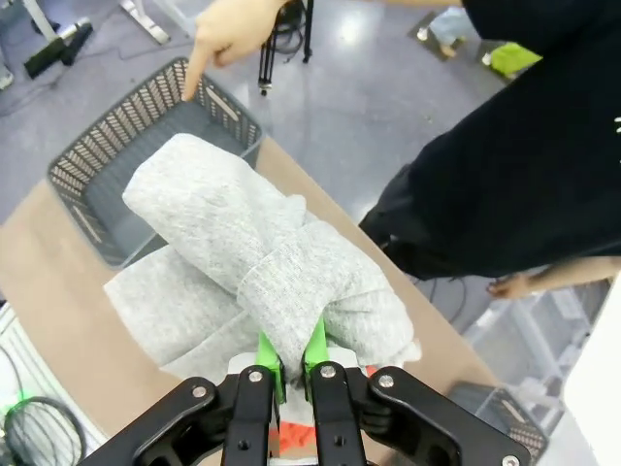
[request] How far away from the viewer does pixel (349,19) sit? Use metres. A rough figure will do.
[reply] ~1.75 metres
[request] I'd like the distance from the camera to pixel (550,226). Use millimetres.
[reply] ~431 millimetres
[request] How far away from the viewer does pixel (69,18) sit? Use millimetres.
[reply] ~1508 millimetres
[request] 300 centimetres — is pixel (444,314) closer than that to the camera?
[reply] yes
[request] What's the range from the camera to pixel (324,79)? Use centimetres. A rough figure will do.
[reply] ~165 centimetres
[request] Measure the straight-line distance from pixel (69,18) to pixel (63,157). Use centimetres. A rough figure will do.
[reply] ~200 centimetres
